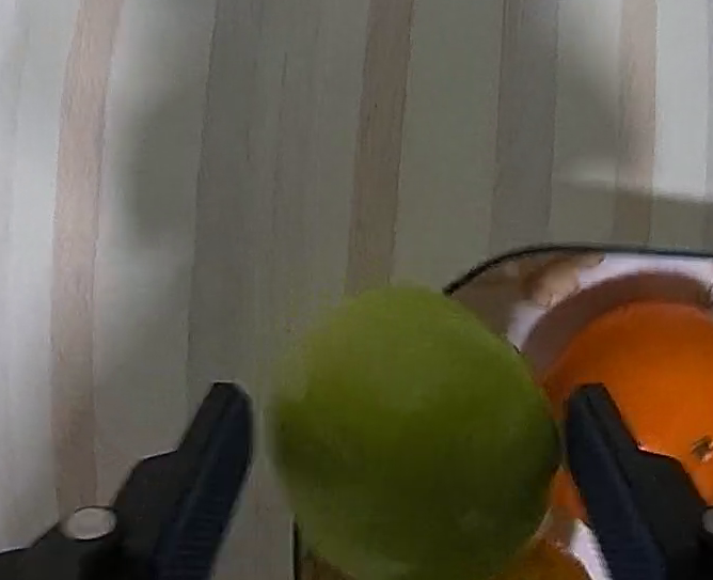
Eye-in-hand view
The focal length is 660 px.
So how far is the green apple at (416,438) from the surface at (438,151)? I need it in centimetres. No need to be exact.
9 cm
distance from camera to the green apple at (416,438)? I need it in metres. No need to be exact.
0.11 m
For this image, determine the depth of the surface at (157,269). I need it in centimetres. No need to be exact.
17 cm
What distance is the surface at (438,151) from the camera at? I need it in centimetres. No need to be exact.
18 cm
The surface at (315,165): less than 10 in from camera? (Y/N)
Y
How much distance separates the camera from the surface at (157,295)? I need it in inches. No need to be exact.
7 in
